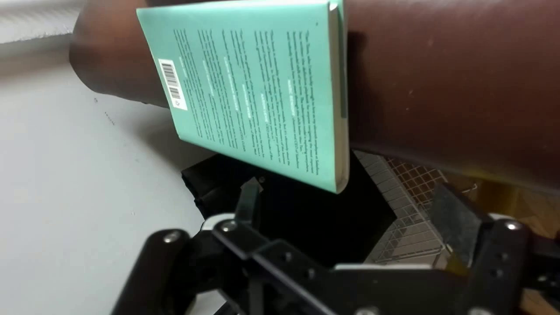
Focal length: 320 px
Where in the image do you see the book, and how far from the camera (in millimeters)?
(x=254, y=91), 289 millimetres
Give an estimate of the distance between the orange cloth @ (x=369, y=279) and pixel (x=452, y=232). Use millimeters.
Not visible
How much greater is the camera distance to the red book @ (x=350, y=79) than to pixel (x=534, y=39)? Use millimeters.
Not found
